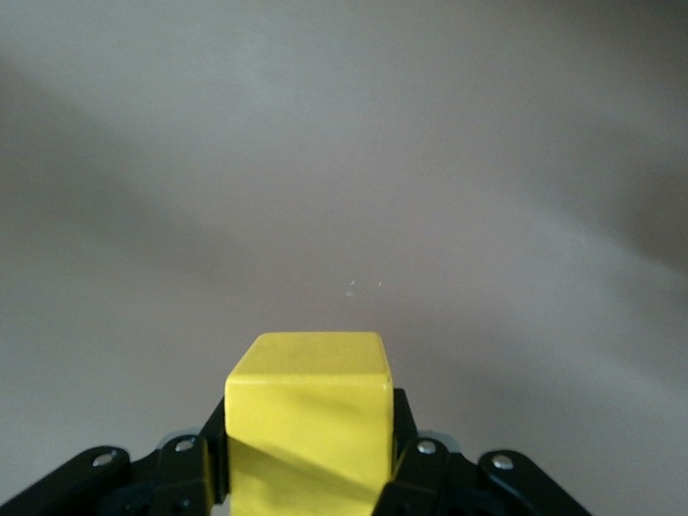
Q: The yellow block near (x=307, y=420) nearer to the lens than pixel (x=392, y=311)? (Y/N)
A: Y
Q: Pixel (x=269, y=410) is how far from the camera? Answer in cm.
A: 12.4 cm
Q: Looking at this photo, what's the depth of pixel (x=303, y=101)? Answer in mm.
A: 388 mm
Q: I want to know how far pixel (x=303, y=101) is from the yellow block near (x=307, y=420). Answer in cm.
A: 33.0 cm
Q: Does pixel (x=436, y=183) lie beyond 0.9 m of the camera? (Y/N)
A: N
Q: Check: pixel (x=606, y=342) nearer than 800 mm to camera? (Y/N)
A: Y
